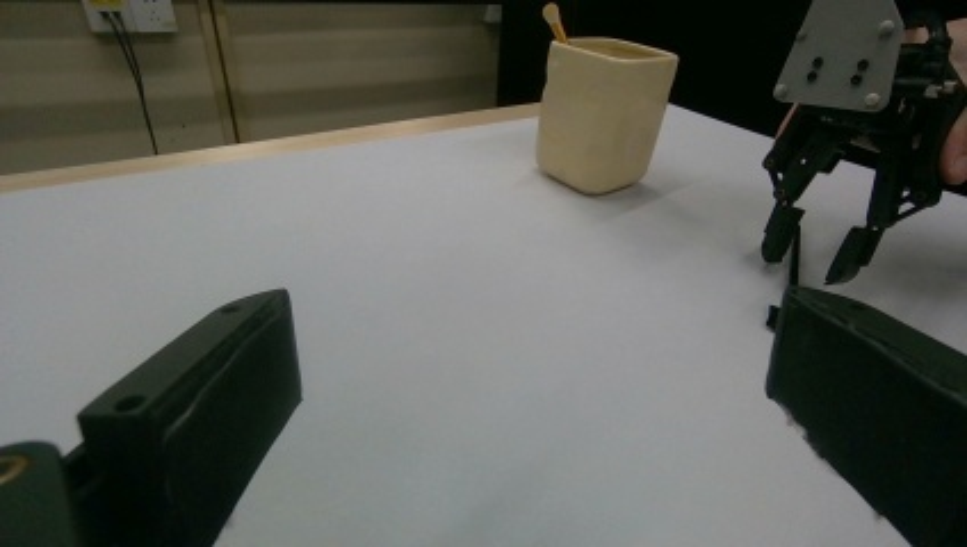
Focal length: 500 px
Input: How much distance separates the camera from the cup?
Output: ~0.374 meters
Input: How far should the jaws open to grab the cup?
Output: ~0.102 meters
